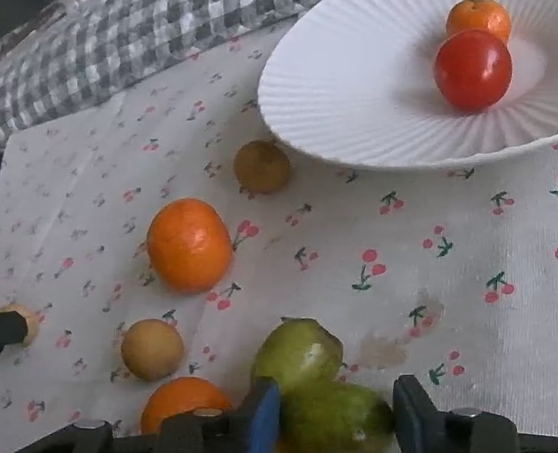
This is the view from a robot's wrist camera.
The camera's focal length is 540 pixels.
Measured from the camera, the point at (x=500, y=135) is 19 cm away.
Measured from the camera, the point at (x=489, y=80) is 22 cm away.
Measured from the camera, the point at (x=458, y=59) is 22 cm away.
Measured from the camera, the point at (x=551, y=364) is 15 cm away.
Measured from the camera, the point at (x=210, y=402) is 18 cm away.
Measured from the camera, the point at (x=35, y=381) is 28 cm away.
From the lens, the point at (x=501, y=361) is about 16 cm away.
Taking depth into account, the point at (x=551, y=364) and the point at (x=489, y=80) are 13 cm apart.
